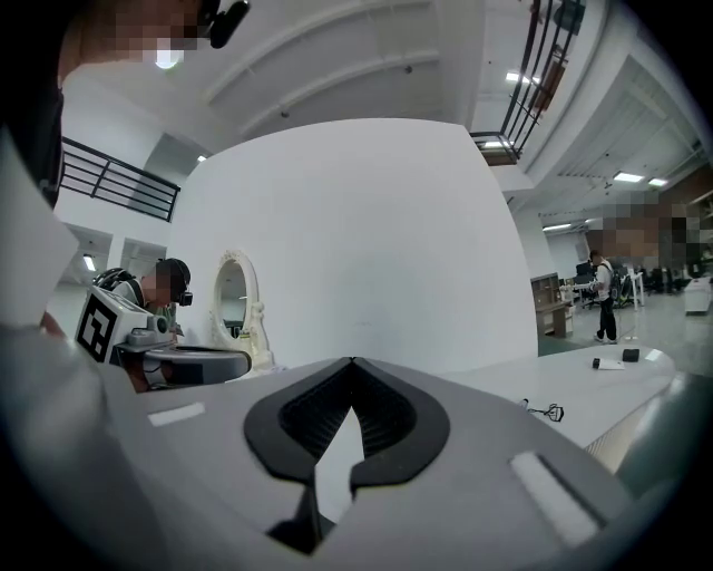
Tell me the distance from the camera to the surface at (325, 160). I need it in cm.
about 96.0cm
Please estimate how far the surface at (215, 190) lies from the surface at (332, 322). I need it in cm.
about 198.1cm
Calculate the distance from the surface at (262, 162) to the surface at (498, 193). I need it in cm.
about 173.3cm
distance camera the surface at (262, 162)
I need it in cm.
about 118.6cm
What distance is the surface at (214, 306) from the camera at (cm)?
about 113.0cm
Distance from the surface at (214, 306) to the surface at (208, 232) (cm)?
about 77.0cm
